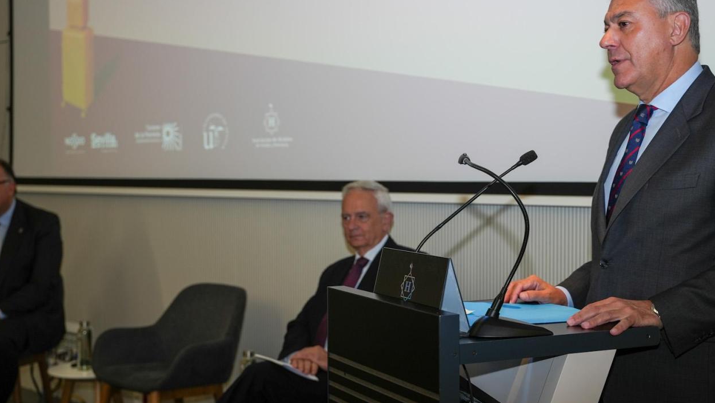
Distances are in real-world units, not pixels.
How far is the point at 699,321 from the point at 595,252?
15.7 inches

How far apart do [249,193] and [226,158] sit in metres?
0.27

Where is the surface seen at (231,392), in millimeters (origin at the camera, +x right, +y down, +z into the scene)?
(-486, 735, 3067)

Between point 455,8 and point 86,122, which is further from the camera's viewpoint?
point 86,122

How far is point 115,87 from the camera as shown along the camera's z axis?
188 inches

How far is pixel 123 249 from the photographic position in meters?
4.83

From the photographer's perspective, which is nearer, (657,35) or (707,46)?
(657,35)

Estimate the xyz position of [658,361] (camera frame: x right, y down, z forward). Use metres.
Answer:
(0.64, 0.34, 1.64)

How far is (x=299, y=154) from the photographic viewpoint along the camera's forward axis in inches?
151

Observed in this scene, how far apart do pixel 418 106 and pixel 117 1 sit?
2.30 m

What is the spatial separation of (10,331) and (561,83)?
2989mm

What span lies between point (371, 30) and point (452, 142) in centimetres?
69

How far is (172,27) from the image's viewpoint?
4.45 metres

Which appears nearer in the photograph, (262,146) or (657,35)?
(657,35)

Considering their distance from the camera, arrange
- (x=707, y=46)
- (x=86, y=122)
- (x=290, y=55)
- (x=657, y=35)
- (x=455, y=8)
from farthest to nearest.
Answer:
1. (x=86, y=122)
2. (x=290, y=55)
3. (x=455, y=8)
4. (x=707, y=46)
5. (x=657, y=35)

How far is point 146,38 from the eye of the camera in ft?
15.0

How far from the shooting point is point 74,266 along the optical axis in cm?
517

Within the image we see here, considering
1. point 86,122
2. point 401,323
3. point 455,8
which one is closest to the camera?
point 401,323

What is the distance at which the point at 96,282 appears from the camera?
5.02 metres

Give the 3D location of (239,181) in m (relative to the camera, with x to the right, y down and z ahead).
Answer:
(-0.60, -0.10, 4.09)

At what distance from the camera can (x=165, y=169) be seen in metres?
4.48

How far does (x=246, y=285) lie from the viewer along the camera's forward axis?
421 cm

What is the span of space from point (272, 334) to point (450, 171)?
4.66 feet
